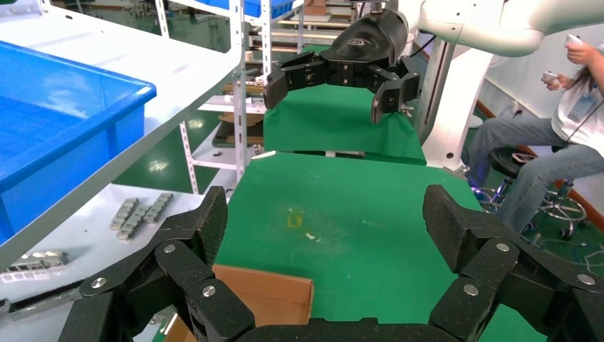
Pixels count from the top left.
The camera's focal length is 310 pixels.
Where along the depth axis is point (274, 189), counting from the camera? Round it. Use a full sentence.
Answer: Point (274, 189) appears at a camera distance of 76 cm.
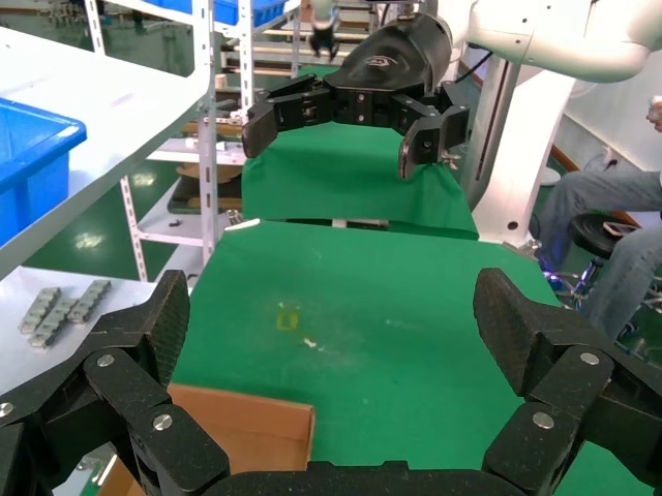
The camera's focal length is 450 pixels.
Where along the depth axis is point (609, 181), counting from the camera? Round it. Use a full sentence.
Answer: Point (609, 181) appears at a camera distance of 203 cm.
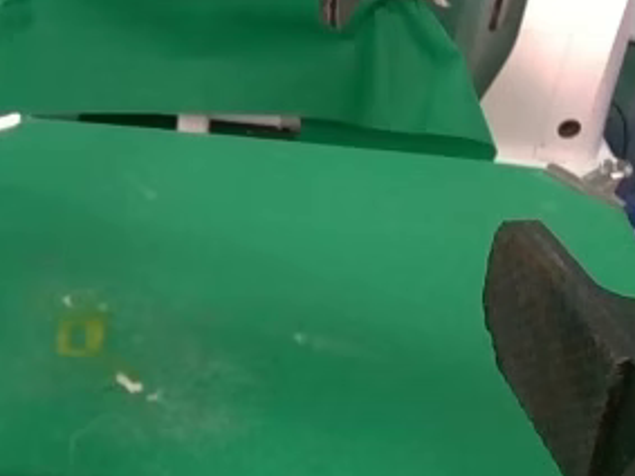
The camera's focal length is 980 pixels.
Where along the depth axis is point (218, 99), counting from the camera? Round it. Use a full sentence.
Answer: Point (218, 99) appears at a camera distance of 140 cm.
